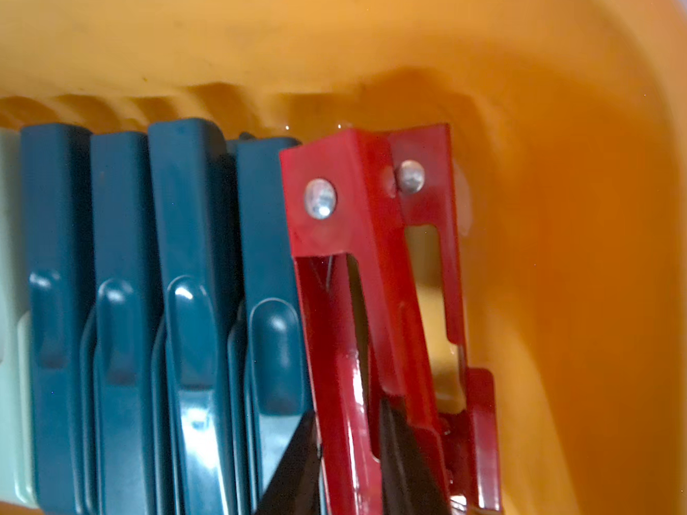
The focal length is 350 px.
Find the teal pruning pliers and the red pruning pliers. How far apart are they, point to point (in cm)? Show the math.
Teal pruning pliers: at (269, 254), depth ~ 11.1 cm
Red pruning pliers: at (342, 264), depth ~ 10.1 cm
Gap in the image plane ~ 2.4 cm
Depth gap = 11.1 - 10.1 = 1.0 cm
Distance = sqrt(gap in the image plane**2 + depth gap**2) = sqrt(2.4**2 + 1.0**2) = 2.6 cm
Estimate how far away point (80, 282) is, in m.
0.126
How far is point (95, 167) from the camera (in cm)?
12.0
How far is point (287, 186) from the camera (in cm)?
9.8
